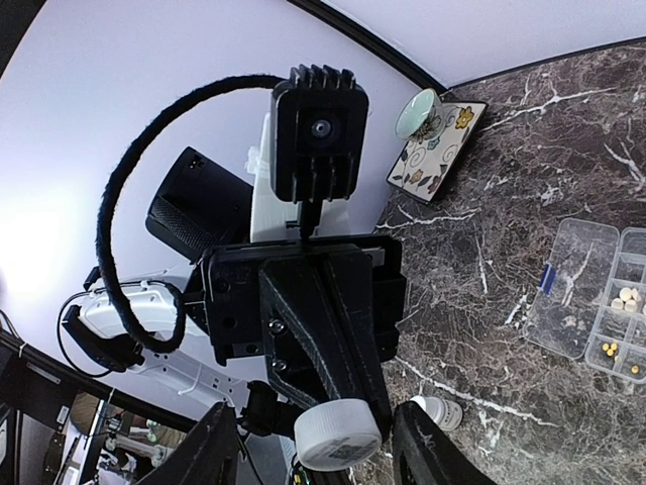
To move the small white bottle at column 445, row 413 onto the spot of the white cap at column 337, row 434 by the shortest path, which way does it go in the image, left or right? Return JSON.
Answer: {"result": "left"}
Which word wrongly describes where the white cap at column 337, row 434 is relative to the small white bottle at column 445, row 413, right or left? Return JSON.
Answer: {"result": "right"}
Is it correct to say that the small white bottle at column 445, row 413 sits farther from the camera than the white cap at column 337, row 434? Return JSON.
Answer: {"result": "yes"}
